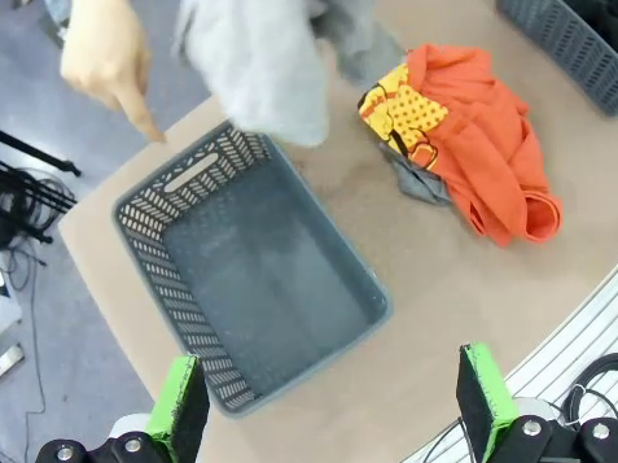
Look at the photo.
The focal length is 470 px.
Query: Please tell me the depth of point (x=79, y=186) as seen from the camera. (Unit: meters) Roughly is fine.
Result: 1.74 meters
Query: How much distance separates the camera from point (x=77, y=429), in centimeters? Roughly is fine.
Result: 151 centimeters
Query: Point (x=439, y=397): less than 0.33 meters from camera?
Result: No
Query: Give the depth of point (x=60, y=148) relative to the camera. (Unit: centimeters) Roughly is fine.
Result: 180 centimeters
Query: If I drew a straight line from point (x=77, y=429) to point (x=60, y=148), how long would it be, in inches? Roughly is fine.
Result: 45 inches
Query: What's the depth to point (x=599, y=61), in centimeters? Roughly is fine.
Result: 55 centimeters
